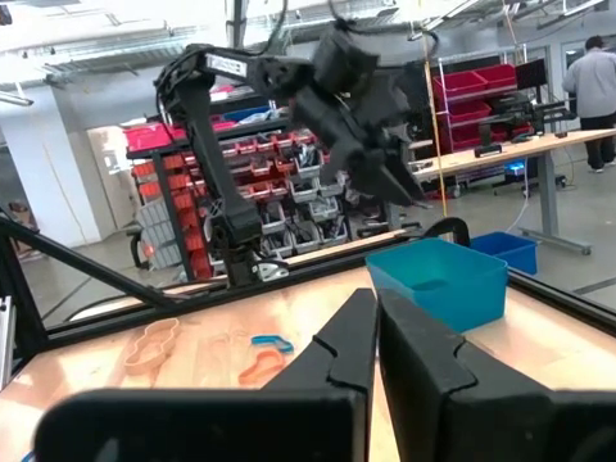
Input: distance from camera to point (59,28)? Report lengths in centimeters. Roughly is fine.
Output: About 428 centimeters.
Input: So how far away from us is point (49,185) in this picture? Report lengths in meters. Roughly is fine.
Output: Roughly 5.03 meters.
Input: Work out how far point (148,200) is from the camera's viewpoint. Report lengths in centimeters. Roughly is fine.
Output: It's roughly 295 centimeters from the lens.
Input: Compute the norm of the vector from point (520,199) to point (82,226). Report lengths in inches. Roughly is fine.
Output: ~195 inches
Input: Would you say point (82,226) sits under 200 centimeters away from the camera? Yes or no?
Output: no
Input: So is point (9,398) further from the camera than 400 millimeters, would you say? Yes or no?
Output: yes
